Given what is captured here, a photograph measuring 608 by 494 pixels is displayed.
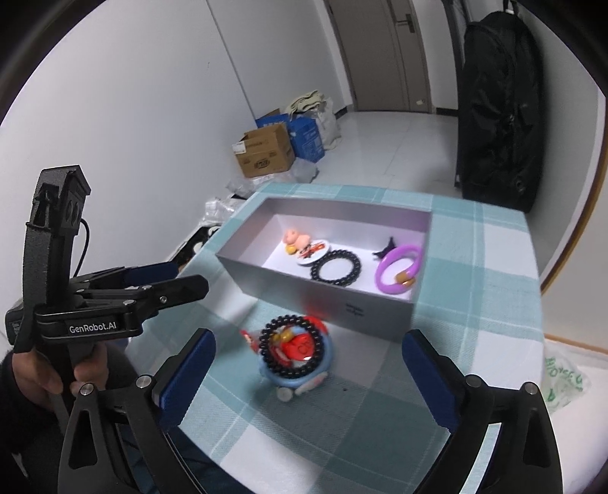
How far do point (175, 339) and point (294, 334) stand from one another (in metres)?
0.153

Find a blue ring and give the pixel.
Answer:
(274, 376)

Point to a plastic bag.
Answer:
(562, 380)

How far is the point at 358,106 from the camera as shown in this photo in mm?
2059

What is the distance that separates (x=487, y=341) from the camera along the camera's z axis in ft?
0.477

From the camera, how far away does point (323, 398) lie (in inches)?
6.27

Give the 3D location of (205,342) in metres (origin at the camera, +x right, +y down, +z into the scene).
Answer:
(-0.045, 0.034, 0.089)

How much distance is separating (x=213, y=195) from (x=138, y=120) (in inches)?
22.95

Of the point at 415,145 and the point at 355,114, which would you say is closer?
the point at 415,145

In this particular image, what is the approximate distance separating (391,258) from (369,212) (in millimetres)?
49

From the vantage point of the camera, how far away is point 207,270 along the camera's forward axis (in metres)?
0.297

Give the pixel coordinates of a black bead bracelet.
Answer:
(262, 346)

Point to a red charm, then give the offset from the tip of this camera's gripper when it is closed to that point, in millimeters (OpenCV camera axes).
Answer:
[300, 348], offset (-10, 35, 60)

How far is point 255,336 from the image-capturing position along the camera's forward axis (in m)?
0.214

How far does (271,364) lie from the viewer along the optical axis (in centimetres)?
16.8

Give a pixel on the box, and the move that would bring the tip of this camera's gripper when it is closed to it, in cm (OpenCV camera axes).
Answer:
[323,304], offset (0.9, -0.5, 4.9)

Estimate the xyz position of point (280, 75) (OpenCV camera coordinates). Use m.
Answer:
(-0.207, -1.310, 1.233)

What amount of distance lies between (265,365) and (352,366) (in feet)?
0.226

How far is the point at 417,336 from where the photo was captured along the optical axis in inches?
3.65

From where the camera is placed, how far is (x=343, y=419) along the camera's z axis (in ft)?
0.473

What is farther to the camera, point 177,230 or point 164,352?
point 177,230

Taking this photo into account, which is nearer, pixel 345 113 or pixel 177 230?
pixel 177 230
